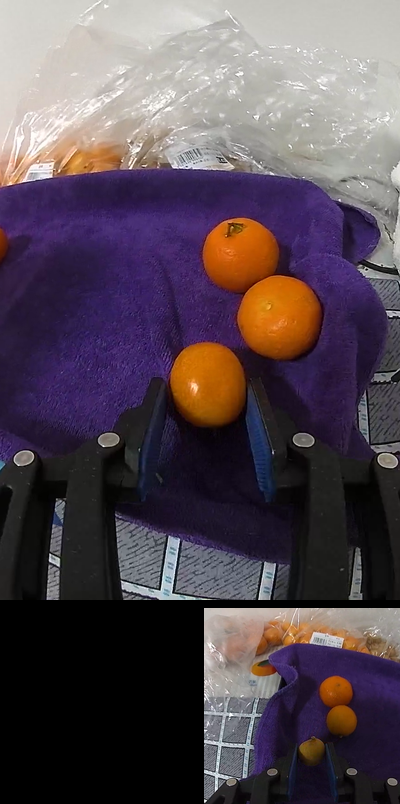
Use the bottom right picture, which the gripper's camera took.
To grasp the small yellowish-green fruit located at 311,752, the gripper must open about 0.023 meters.
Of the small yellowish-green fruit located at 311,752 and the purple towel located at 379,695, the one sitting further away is the purple towel.
